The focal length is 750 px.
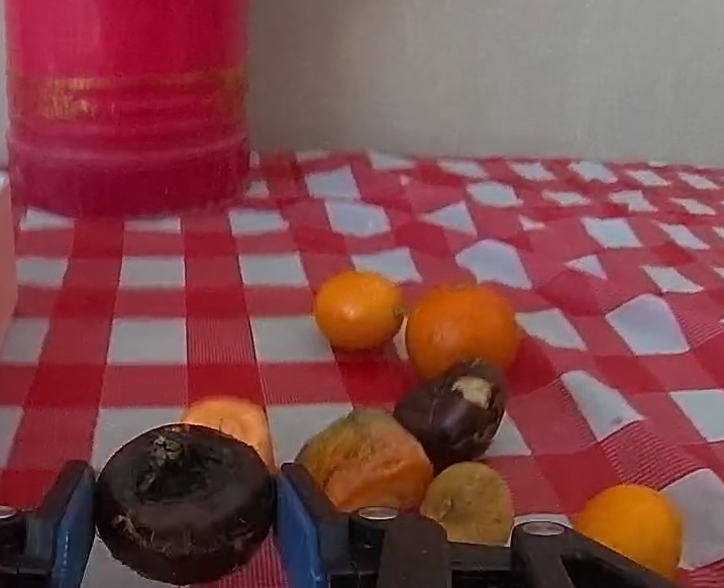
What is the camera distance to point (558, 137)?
0.617 meters

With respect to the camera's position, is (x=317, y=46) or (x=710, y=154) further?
(x=710, y=154)

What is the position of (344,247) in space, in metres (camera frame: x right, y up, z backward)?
(-0.009, 0.024, -0.389)

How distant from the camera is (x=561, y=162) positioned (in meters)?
0.591

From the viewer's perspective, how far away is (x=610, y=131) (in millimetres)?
627

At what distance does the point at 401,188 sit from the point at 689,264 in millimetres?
182

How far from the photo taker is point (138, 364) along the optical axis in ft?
0.888

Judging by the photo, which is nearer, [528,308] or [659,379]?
[659,379]

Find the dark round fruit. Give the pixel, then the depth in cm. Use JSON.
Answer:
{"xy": [185, 516], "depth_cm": 12.1}

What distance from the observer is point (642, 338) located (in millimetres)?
331

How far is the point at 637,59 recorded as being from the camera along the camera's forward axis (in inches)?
23.83

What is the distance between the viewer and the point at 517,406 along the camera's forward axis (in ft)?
0.880

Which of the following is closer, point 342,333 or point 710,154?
point 342,333

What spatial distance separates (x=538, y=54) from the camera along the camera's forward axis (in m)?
0.584

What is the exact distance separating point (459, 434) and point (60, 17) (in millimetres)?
296

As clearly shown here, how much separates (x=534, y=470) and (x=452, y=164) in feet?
1.136

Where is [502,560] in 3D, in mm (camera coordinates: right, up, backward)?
(21, -36, -100)

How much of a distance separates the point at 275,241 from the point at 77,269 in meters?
0.102
